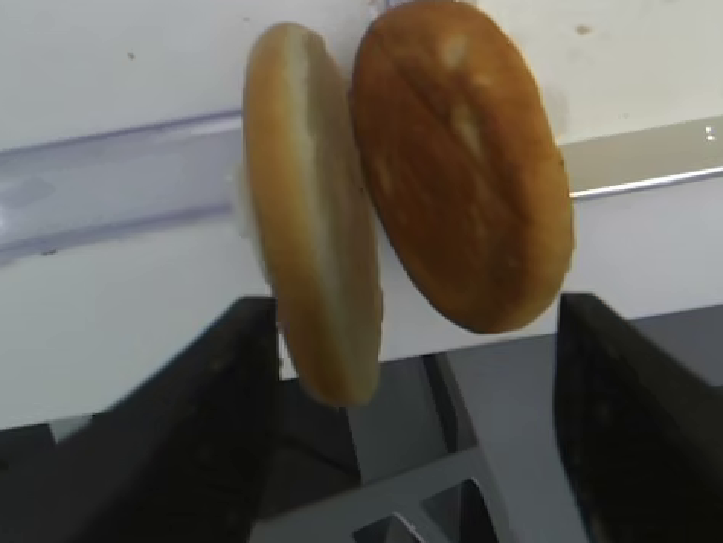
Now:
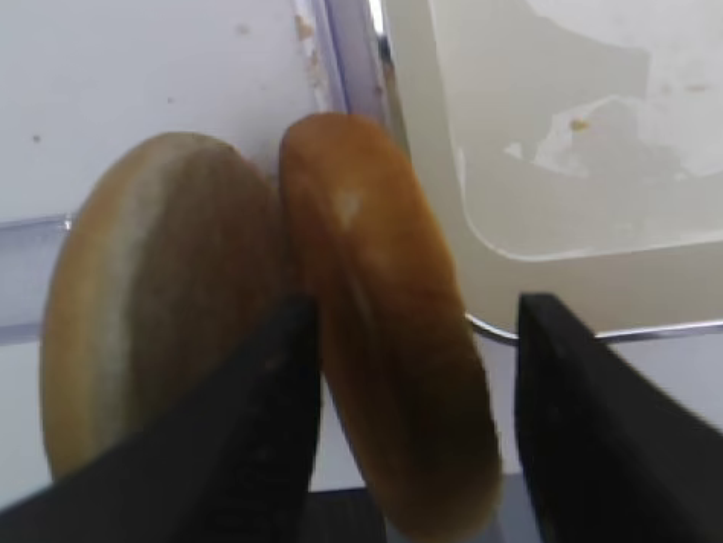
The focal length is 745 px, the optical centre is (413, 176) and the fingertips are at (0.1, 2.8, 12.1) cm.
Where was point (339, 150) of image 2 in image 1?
[439, 15]
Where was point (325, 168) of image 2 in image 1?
[430, 28]
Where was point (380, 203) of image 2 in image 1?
[481, 45]
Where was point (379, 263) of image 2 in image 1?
[487, 84]
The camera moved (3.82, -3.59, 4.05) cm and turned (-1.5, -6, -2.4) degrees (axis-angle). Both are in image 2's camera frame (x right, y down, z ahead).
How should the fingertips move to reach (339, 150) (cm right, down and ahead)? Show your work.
In image 1: (439, 15)
Lens distortion: small
Without the rotation = (439, 15) rotated by (1.5, 6, 2.4) degrees = (525, -4)
Disparity in x = 525 - 339 = 186 px
Pixels from centre = 525 - 413 = 112 px
Depth = (focal length · move right - pixels from centre · move ahead) / disparity = (745 · 3.82 - 112 · 4.05) / 186 = (2845.9 - 453.6) / 186 = 2392.3 / 186 = 12.9 cm
Right of the camera = (x - centre x) · depth / focal length = (339 - 413) · 12.9 / 745 = -1.3 cm
Down from the camera = (y - centre y) · depth / focal length = (150 - 176) · 12.9 / 745 = -0.5 cm
Offset = (right, down, depth) - fingertips = (-1.3, -0.5, 12.9) - (0.1, 2.8, 12.1) = (-1.4, -3.3, 0.8) cm
Would the fingertips close on that exact spot? no
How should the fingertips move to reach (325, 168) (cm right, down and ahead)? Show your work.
In image 1: (430, 28)
Lens distortion: small
Without the rotation = (430, 28) rotated by (1.5, 6, 2.4) degrees = (516, 9)
Disparity in x = 516 - 325 = 191 px
Pixels from centre = 516 - 413 = 103 px
Depth = (focal length · move right - pixels from centre · move ahead) / disparity = (745 · 3.82 - 103 · 4.05) / 191 = (2845.9 - 417.15) / 191 = 2428.75 / 191 = 12.7 cm
Right of the camera = (x - centre x) · depth / focal length = (325 - 413) · 12.7 / 745 = -1.5 cm
Down from the camera = (y - centre y) · depth / focal length = (168 - 176) · 12.7 / 745 = -0.1 cm
Offset = (right, down, depth) - fingertips = (-1.5, -0.1, 12.7) - (0.1, 2.8, 12.1) = (-1.6, -2.9, 0.6) cm
Would the fingertips close on that exact spot? no
